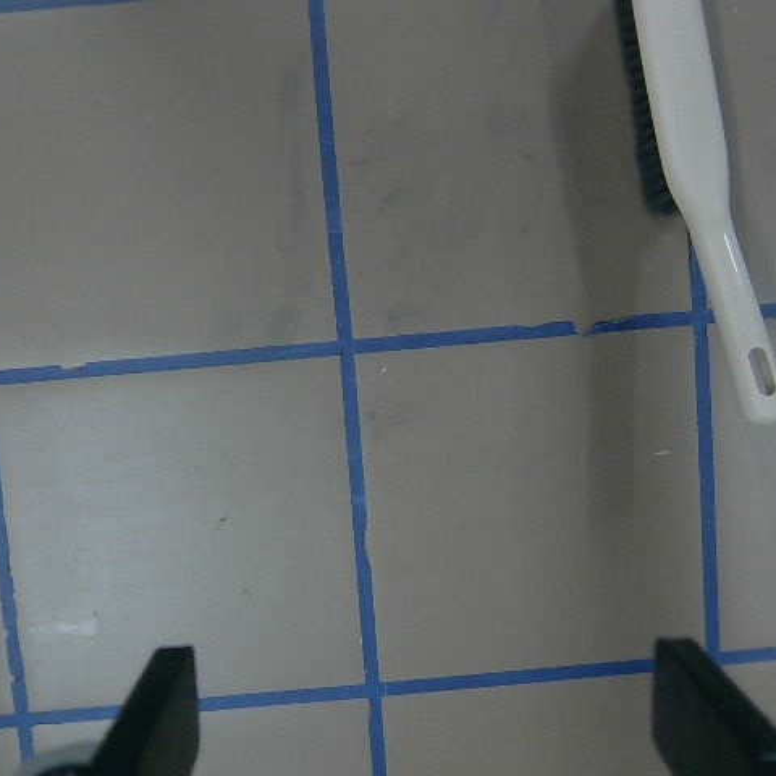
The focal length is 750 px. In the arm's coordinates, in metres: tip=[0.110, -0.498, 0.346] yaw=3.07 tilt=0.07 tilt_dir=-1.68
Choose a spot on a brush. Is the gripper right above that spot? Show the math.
Brush: pixel (676, 112)
Where the gripper would land: (384, 461)
Gap right in the picture: about 0.175 m
Gap up in the picture: about 0.213 m
Picture right, in the arm's axes = (cos(yaw), sin(yaw)) = (cos(3.07), sin(3.07)) = (-0.997, 0.072)
Picture up, in the arm's axes = (-sin(yaw), cos(yaw)) = (-0.072, -0.997)
Move = gap right * picture right + gap up * picture up = 0.175 * (-0.997, 0.072) + 0.213 * (-0.072, -0.997) = (-0.190, -0.200) m
Goal = tip + move = (0.110, -0.498) + (-0.190, -0.200) = (-0.080, -0.698) m
Distance to move = sqrt((-0.190)^2 + (-0.200)^2) = 0.276 m
Lined up (within 0.02 m)? 0.276 >= 0.02, so no
